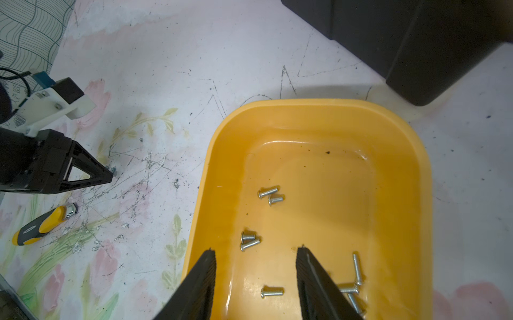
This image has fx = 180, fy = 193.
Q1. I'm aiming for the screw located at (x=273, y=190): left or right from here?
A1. Right.

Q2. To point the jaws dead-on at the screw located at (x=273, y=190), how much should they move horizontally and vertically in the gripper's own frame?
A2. It's 2.1 cm to the right and 3.2 cm down.

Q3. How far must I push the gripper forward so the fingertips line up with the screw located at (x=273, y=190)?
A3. Looks like 10.0 cm.

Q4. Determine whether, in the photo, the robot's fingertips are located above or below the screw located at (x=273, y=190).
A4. The robot's fingertips appear below the screw located at (x=273, y=190) in the photo.

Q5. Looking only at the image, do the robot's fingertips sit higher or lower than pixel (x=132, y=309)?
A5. In the image, the robot's fingertips appear higher than pixel (x=132, y=309).

